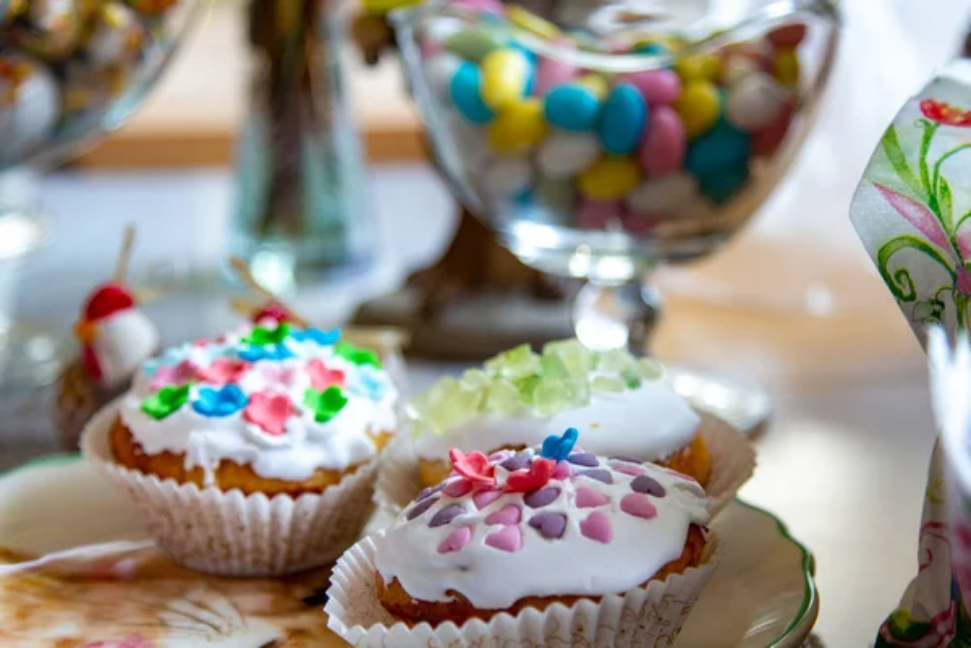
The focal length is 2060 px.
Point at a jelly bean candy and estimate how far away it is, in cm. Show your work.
Pixel: (662, 195)
Endpoints: (628, 204), (696, 183)
Size in pixels = √((696 − 628)² + (204 − 183)²) = 71 px
Actual size ≈ 1.8 cm
Depth = focal length × actual size / size in pixels = 2060 × 1.8 / 71 = 52.2 cm
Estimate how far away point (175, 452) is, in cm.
44.2
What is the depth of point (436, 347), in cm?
61.4
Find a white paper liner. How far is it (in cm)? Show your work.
Pixel: (711, 428)
Endpoints: (377, 483), (753, 460)
Size in pixels = √((753 − 377)² + (483 − 460)²) = 377 px
Actual size ≈ 8.2 cm
Depth = focal length × actual size / size in pixels = 2060 × 8.2 / 377 = 44.8 cm
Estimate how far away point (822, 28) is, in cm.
52.5
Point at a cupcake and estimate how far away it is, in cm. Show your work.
Pixel: (570, 399)
Endpoints: (415, 402), (738, 434)
Size in pixels = √((738 − 415)² + (434 − 402)²) = 325 px
Actual size ≈ 6.9 cm
Depth = focal length × actual size / size in pixels = 2060 × 6.9 / 325 = 43.7 cm
